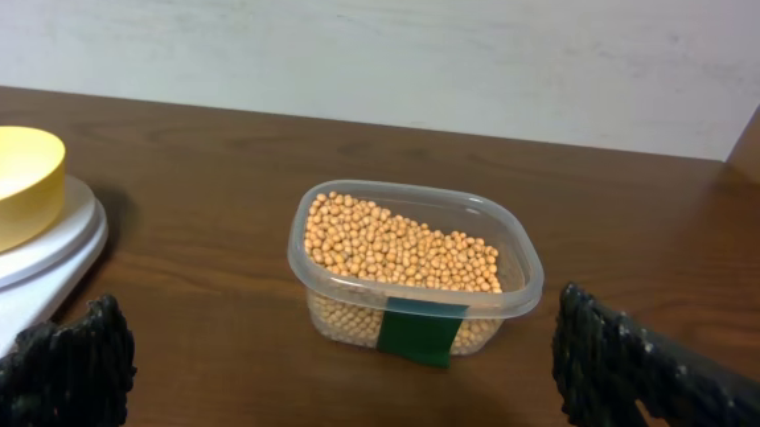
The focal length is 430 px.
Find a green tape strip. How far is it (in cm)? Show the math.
Position in the image: (418, 335)
Edge pixels: (384, 319), (453, 337)
Apparent span = sqrt((453 - 384)^2 + (337 - 319)^2) = 71 px
True span: about 4.4 cm
Distance = focal length * true span / apparent span = 430 * 4.4 / 71 = 26.6 cm
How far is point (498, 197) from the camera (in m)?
0.468
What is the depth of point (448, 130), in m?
0.629
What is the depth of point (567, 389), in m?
0.084
